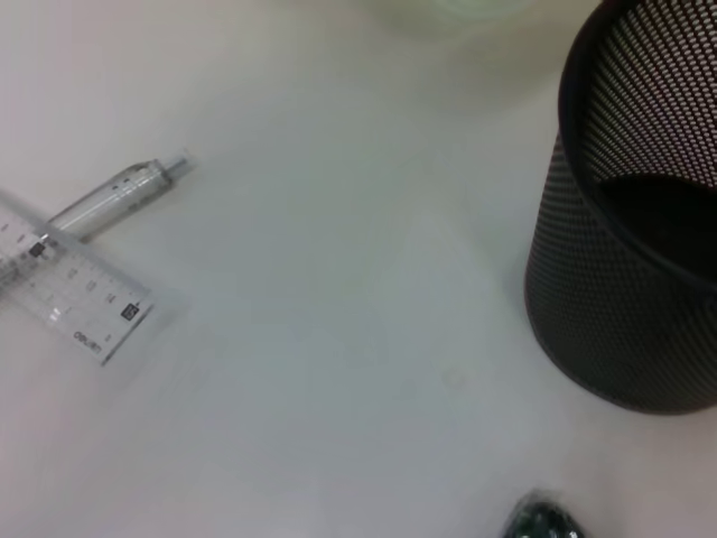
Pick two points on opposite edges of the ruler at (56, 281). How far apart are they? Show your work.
Real size ~ 3.0 cm
Edge pixels: (34, 316), (80, 244)
Size in pixels = sqrt((80 - 34)**2 + (316 - 244)**2) = 85 px
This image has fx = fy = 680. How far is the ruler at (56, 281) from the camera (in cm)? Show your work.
Distance = focal length * real size / size in pixels = 680 * 3.0 / 85 = 24.0 cm
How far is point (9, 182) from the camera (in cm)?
27.2
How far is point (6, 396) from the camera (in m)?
0.238
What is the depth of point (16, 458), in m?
0.229
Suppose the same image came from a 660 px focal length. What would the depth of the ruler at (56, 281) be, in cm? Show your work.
Distance = focal length * real size / size in pixels = 660 * 3.0 / 85 = 23.3 cm
